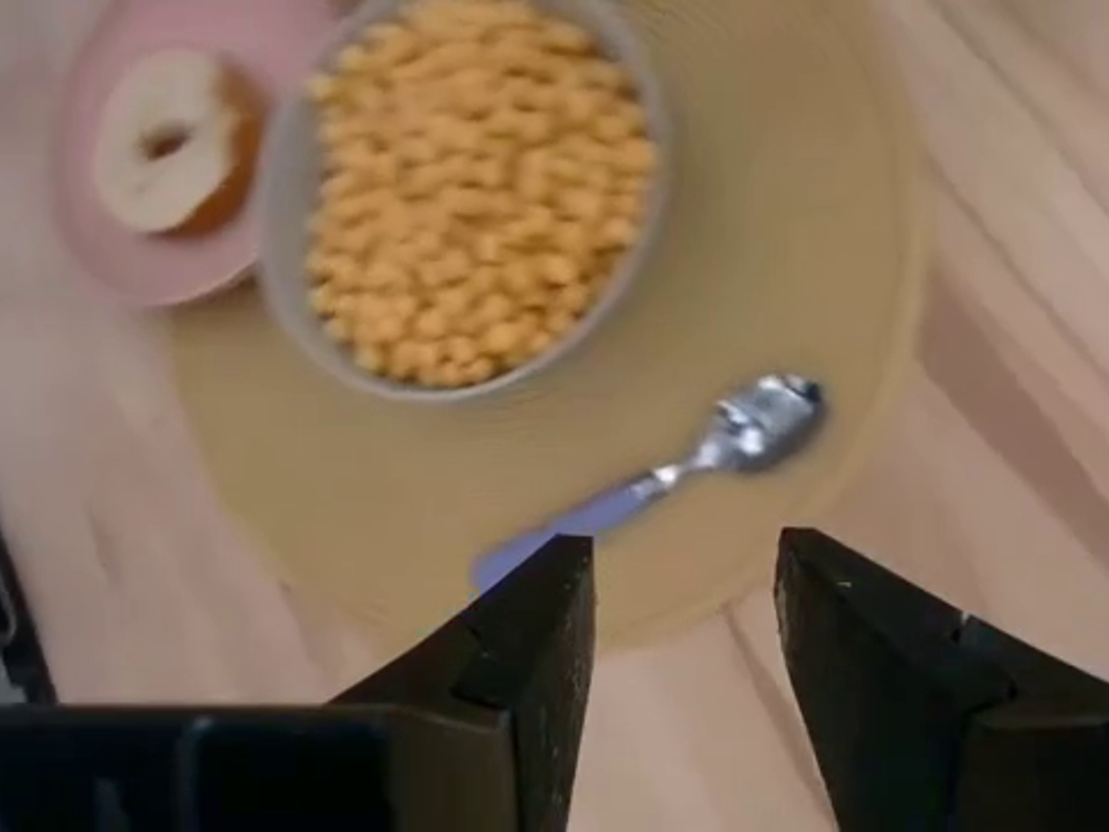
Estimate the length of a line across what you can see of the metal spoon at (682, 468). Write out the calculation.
True span ~ 16.6 cm
Edge pixels: (477, 586), (820, 390)
Apparent span = sqrt((820 - 477)**2 + (586 - 390)**2) = 395 px
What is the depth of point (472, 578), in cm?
32.8
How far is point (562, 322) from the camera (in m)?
0.269
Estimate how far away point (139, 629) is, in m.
0.378
